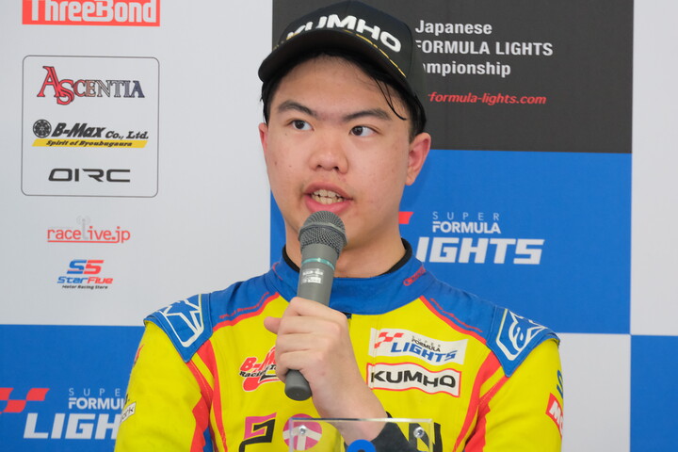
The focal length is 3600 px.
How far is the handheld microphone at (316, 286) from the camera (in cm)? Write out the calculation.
Edge pixels: (324, 211), (306, 400)
Actual size across the line of sight: about 20.1 cm
Size in pixels = sqrt((324 - 306)^2 + (400 - 211)^2) = 190 px
Depth = focal length * actual size / size in pixels = 3600 * 20.1 / 190 = 380.8 cm
